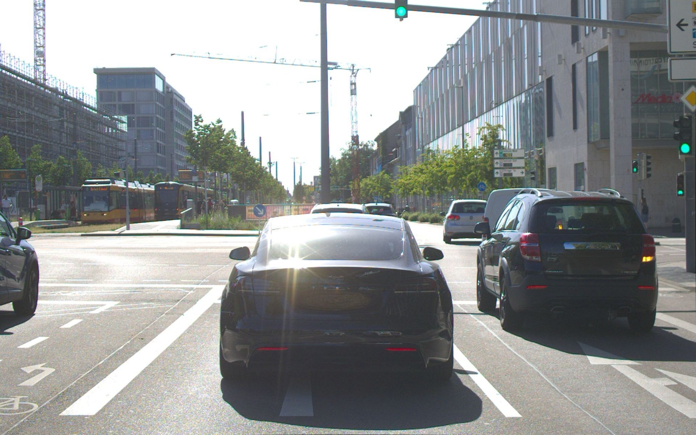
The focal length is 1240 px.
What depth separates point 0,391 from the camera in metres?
9.94

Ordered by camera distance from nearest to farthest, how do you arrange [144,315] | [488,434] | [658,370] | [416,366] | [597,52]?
[488,434] → [416,366] → [658,370] → [144,315] → [597,52]

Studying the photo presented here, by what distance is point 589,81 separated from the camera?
223 ft

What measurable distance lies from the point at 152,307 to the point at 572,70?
57.5 meters

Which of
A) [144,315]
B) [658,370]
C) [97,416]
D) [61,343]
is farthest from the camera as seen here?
[144,315]

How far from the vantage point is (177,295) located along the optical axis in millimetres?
19977

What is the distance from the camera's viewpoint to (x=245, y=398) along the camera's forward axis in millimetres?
9833

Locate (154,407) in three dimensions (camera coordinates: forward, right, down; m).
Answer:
(9.45, -1.46, 1.47)

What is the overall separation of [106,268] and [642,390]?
696 inches

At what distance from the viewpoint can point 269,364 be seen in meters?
9.54

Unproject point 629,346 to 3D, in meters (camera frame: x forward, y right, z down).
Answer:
(13.55, 3.10, 1.44)

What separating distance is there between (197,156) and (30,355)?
177 feet

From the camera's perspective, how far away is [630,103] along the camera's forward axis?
6001cm

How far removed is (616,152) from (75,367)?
187ft

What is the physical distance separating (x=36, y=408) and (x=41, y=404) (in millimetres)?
211

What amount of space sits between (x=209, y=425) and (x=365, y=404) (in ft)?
4.80

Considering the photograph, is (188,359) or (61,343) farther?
(61,343)

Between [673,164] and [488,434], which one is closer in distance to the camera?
[488,434]

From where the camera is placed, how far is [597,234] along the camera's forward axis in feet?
46.2

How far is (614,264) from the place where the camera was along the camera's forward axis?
14124 millimetres

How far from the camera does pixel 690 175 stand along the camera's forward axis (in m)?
65.9

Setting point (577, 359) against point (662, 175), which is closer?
point (577, 359)

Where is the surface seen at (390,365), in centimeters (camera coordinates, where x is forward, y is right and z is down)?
(942, 34, 115)
